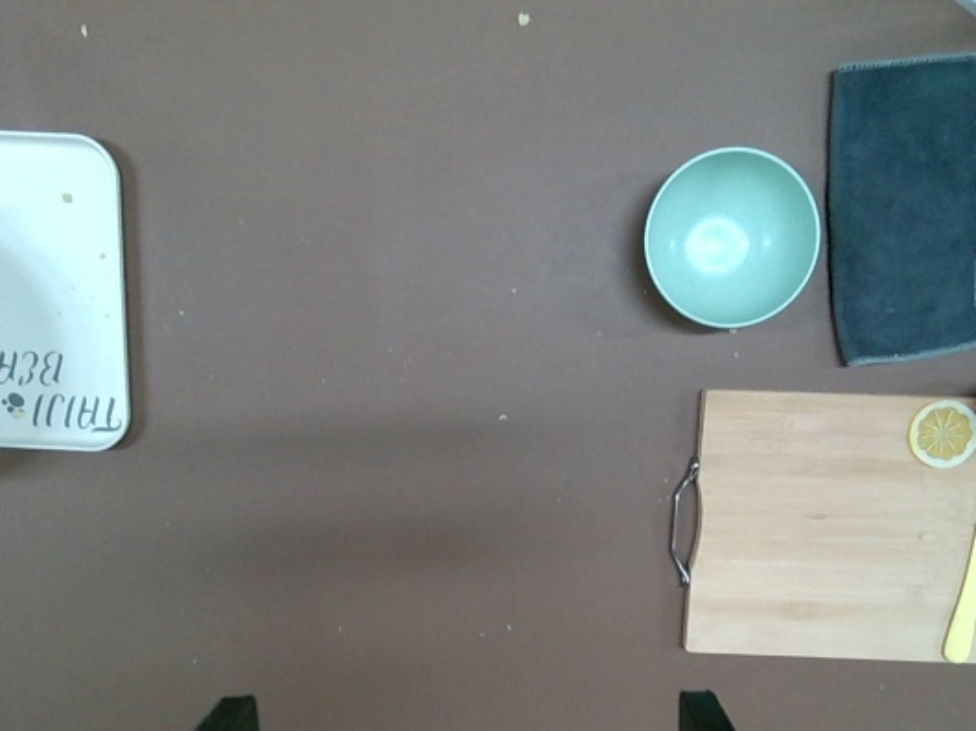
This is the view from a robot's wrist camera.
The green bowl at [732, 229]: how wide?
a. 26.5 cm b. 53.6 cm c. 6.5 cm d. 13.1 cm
d.
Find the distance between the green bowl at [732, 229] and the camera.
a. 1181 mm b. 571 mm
b.
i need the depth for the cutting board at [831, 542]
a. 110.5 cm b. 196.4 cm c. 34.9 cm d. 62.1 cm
d.
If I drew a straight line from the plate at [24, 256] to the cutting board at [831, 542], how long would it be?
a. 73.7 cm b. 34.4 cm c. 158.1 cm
a.
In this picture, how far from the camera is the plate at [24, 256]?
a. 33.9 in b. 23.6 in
b.
